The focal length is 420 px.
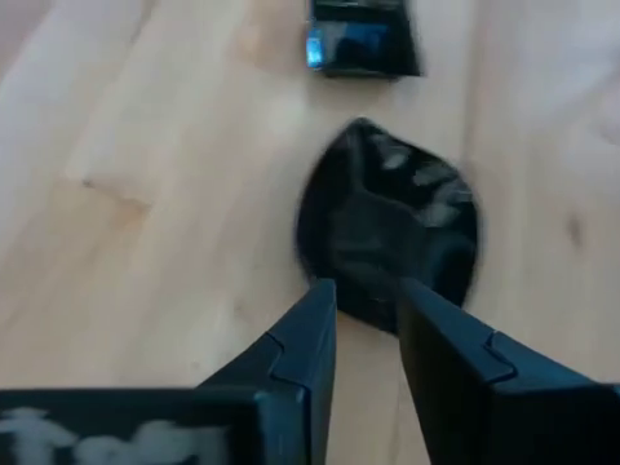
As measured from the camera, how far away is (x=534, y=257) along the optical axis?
0.215 meters

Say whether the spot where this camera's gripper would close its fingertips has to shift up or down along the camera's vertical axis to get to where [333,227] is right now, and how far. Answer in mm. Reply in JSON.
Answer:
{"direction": "up", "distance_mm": 20}

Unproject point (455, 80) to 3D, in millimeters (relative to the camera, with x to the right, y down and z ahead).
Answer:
(88, -91, 248)

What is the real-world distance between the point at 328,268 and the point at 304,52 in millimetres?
131

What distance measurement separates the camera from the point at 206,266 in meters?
0.192

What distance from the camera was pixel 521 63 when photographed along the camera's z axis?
0.260 m

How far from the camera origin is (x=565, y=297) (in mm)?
210

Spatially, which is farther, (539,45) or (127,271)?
(539,45)

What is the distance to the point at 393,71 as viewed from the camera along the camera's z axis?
231mm

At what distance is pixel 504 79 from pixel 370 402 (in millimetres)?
207

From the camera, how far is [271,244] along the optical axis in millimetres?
199

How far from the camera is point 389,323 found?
0.599ft

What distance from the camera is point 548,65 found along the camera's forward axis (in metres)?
0.263

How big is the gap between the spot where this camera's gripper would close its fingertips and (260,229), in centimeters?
10.3

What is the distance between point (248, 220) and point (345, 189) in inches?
1.89

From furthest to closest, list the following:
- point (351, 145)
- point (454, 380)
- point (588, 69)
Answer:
1. point (588, 69)
2. point (351, 145)
3. point (454, 380)

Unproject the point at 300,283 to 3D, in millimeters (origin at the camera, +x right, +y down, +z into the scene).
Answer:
(-4, 23, 195)

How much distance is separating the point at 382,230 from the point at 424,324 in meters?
0.112

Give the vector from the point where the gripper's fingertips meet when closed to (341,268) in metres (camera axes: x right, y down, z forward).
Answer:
(-0.003, -0.003, 0.076)

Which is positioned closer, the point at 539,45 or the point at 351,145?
the point at 351,145

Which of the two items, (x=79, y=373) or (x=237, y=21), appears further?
(x=237, y=21)

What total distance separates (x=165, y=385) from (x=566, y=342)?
188mm

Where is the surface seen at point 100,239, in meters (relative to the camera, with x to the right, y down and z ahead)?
(-0.091, 0.003, 0.190)

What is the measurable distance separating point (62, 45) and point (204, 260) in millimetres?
135

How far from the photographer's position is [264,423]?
37 millimetres

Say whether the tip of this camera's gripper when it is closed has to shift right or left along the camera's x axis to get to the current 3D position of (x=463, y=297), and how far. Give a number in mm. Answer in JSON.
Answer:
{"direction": "right", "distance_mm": 51}

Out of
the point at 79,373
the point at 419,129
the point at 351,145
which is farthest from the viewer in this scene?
the point at 419,129
